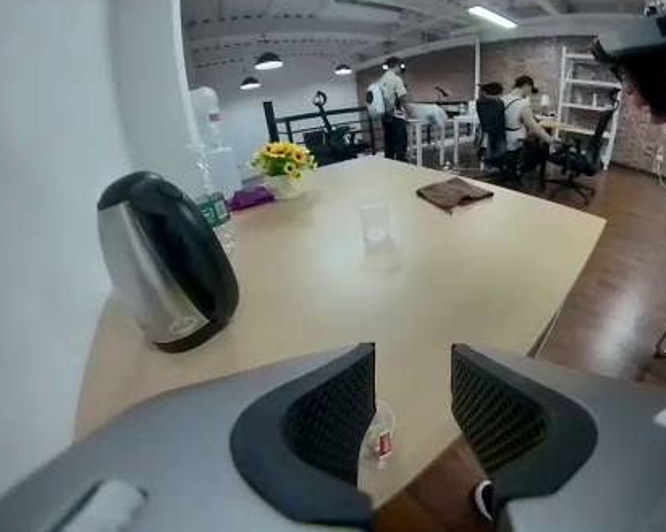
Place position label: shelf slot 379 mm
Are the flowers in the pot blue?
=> No, they're yellow.
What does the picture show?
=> A gripper's two dark jaws reach over a pale table holding household items, in an open office with people working in the background.
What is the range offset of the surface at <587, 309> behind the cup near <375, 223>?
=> 39.5 centimetres
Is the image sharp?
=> Not very; it looks somewhat soft, especially in the background.
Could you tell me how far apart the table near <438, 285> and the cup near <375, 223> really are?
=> 18.0 centimetres
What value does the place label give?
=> 379 mm
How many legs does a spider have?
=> A spider has eight legs.
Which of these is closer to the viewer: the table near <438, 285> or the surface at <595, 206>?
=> the table near <438, 285>
